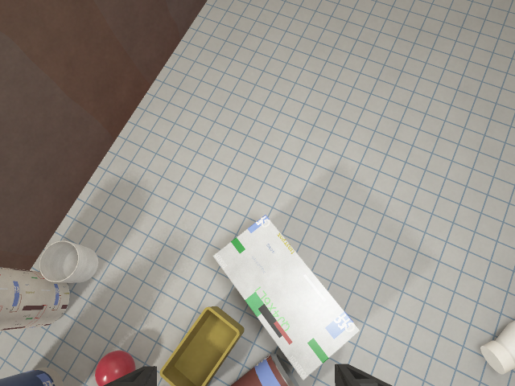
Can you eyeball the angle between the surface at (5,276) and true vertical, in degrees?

1

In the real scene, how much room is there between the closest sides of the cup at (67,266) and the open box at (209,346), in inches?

6.0

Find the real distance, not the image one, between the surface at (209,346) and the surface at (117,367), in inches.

4.0

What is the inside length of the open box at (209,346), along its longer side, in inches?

3.2

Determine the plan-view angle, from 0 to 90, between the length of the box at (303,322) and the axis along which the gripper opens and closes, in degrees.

53

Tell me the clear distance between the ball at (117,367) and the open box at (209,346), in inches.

1.5

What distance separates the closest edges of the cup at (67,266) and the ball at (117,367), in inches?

3.8

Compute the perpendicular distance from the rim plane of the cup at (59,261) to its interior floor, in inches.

1.7

